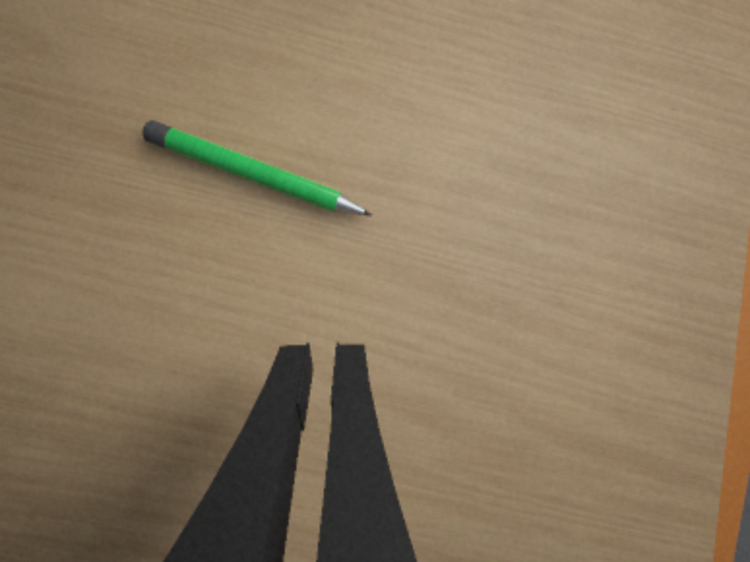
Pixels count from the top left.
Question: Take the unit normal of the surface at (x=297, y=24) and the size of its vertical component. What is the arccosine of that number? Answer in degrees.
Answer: 0

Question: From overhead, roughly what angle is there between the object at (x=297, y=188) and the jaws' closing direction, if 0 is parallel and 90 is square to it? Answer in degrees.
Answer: 21

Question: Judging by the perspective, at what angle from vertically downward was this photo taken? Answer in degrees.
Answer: 8

